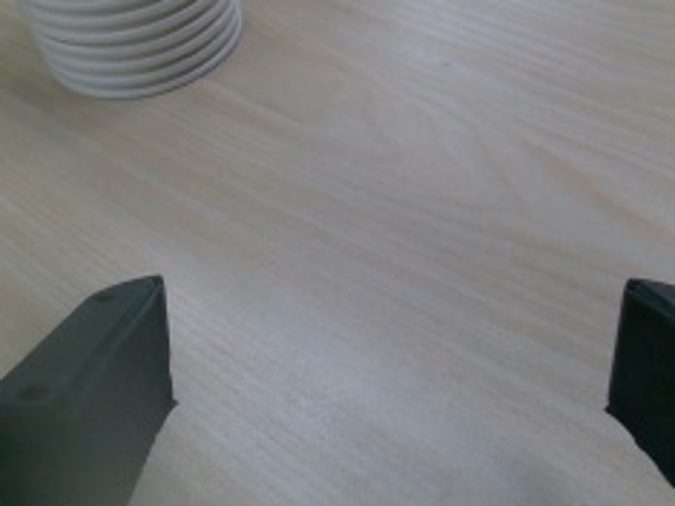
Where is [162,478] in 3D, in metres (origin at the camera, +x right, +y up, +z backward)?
(-0.037, -0.048, -0.130)

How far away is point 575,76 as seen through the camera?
7.91 inches

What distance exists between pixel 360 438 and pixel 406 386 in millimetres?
16

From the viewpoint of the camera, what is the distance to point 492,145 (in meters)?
0.184

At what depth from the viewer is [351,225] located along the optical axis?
169 millimetres

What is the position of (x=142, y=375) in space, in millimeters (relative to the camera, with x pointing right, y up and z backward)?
(-27, -17, -86)

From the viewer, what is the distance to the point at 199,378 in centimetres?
14.4

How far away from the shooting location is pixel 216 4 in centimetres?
20.7

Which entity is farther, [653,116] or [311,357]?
[653,116]

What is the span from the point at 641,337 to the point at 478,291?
0.214 ft

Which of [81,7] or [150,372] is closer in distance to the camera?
[150,372]

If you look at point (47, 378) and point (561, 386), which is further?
point (561, 386)

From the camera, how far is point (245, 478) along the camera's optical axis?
129 millimetres

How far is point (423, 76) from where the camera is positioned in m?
0.207

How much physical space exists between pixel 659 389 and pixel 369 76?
0.489ft

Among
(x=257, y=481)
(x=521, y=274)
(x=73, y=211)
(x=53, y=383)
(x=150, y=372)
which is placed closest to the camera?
(x=53, y=383)

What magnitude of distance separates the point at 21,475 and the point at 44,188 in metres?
0.141

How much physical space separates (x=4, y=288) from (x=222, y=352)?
6.5cm

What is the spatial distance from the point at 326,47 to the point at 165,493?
156 mm

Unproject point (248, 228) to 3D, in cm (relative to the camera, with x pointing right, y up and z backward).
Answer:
(-2.4, 0.7, -17.2)

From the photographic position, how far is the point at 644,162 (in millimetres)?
176

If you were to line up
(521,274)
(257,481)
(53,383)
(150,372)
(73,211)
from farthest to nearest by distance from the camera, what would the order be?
(73,211) > (521,274) > (257,481) > (150,372) > (53,383)

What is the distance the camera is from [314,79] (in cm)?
21.0
